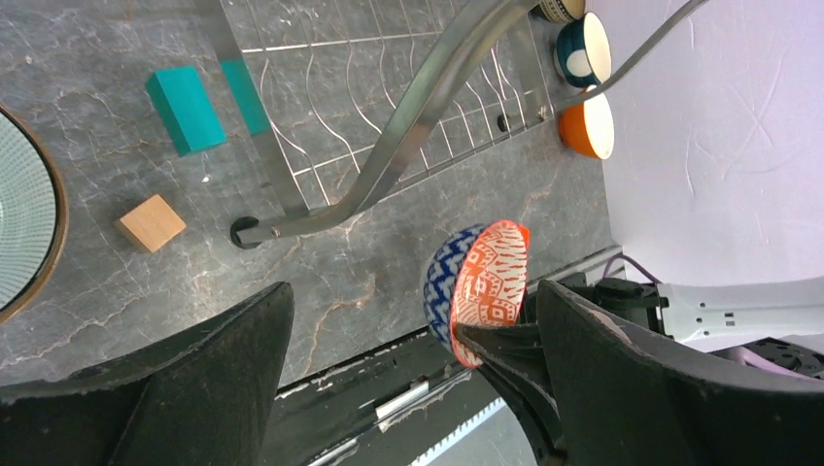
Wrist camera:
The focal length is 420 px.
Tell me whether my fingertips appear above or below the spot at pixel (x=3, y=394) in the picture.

Above

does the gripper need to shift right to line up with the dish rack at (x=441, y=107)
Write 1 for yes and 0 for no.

1

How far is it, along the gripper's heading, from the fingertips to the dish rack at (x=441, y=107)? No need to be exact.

Approx. 6 centimetres

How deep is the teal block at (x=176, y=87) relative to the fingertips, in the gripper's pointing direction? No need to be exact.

Approx. 15 centimetres

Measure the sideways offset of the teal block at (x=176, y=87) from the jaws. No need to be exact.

Left: 15 centimetres

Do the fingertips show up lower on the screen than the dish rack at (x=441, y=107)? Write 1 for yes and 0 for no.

1

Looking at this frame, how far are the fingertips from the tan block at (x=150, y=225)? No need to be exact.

Approx. 18 centimetres

